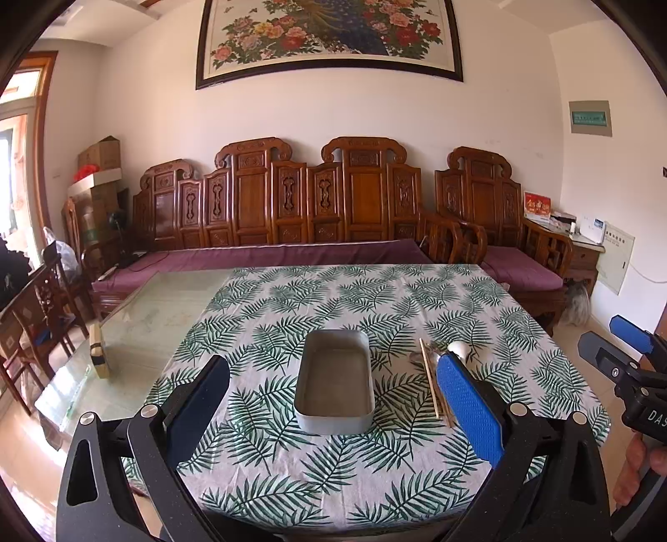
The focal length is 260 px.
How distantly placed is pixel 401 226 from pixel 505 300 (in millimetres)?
929

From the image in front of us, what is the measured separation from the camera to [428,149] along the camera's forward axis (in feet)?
4.57

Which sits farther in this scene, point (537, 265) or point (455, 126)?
point (455, 126)

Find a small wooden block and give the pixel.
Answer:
[99,352]

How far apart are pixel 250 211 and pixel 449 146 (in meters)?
1.36

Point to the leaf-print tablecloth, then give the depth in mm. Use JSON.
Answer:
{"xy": [333, 459], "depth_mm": 312}

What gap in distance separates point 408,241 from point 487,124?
105.7 cm

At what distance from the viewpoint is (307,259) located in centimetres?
128.9

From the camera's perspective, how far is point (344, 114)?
1328 millimetres

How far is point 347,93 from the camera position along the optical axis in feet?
4.15

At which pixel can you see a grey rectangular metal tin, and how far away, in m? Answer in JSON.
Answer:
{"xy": [335, 382], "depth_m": 0.450}

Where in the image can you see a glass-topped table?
(158, 317)

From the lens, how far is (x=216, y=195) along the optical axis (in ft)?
4.87

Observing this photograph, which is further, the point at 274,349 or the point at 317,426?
the point at 274,349

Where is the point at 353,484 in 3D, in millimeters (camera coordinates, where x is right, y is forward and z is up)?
(28, 272, -276)

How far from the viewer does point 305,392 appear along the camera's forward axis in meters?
0.43

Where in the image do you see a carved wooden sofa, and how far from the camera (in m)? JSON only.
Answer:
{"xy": [292, 209], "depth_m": 1.496}

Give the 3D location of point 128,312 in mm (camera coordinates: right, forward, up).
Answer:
(-683, 653, -97)

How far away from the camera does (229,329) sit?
1.952 feet

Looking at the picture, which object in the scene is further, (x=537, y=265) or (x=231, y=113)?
(x=231, y=113)

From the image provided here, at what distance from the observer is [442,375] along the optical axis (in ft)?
0.35

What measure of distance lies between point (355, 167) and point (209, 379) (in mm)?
1536
